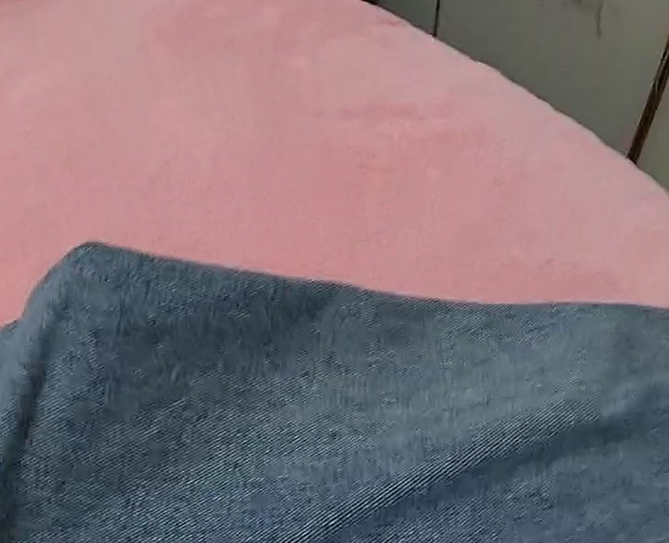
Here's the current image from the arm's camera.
lens-to-spot at (47,465) distance = 148 mm
lens-to-spot at (208,269) distance = 186 mm
lens-to-spot at (22,289) distance = 253 mm
lens-to-spot at (108,88) distance = 427 mm
